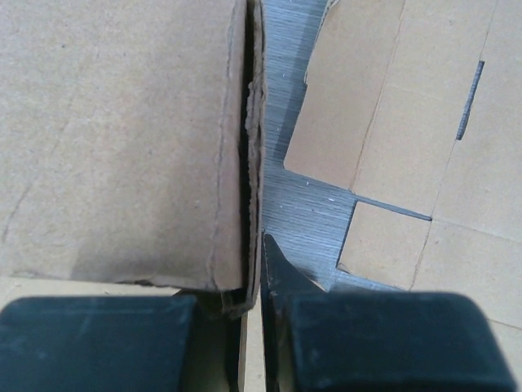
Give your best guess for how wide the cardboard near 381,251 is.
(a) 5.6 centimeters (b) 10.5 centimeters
a
